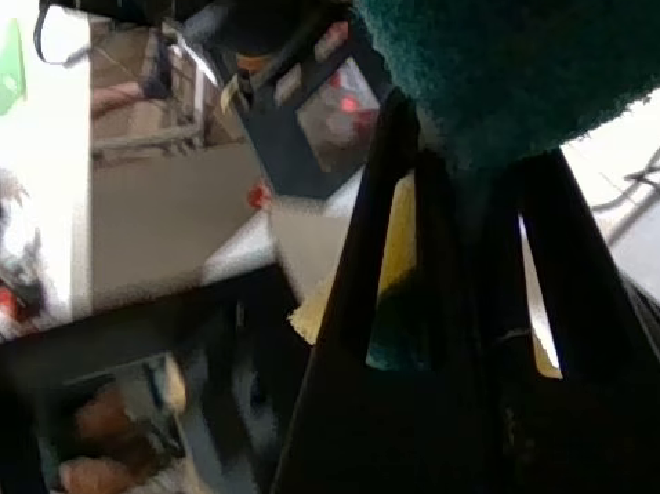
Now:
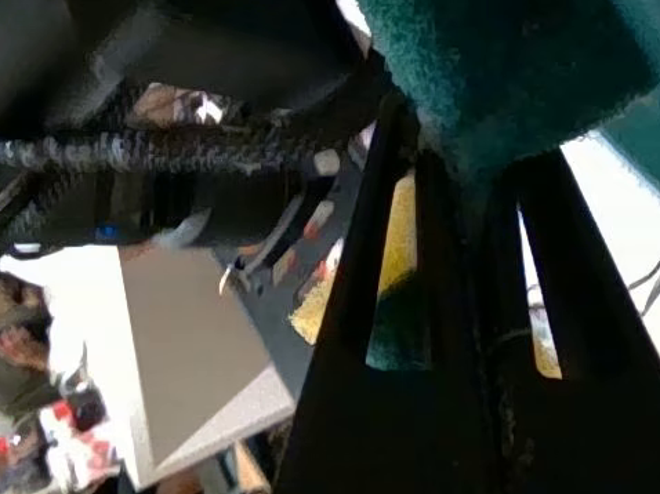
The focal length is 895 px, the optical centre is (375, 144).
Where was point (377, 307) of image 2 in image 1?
on the gripper
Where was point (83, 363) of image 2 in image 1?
[32, 249]
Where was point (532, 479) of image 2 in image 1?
on the gripper
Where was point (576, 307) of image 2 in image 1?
on the gripper
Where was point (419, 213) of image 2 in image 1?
on the gripper
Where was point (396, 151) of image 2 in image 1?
on the gripper
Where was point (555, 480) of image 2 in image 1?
on the gripper
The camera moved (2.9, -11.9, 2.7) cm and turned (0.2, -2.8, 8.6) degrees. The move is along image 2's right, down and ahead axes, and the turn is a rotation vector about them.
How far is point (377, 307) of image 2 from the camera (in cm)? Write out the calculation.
Match in image 1: it moves with the camera, so can't triangulate
Depth by eye ≈ 9.7 cm
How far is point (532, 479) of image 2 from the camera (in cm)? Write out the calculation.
Match in image 1: it moves with the camera, so can't triangulate
Depth by eye ≈ 7.9 cm
